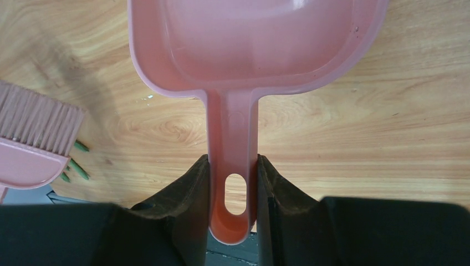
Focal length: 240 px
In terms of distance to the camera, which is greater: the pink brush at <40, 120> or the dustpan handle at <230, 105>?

the pink brush

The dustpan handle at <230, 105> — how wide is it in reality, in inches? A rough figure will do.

about 1 inch

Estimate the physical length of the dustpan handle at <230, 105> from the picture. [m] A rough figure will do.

about 0.08 meters

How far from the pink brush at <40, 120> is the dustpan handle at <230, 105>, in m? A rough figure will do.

about 0.27 meters

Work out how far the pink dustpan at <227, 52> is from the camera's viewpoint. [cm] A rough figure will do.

about 14 centimeters

